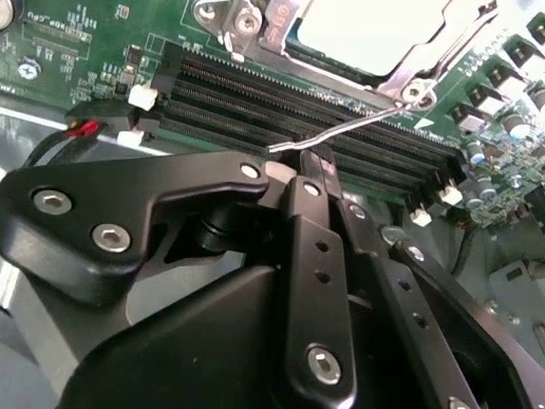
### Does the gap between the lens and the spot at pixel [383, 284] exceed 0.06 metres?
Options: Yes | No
Yes

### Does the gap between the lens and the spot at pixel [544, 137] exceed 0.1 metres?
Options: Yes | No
Yes

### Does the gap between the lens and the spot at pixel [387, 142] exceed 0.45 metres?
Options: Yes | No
No

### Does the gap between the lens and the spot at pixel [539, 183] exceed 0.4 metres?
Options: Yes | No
No

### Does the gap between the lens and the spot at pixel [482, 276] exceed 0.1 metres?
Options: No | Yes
Yes

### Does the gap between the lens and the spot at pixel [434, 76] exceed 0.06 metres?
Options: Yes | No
Yes

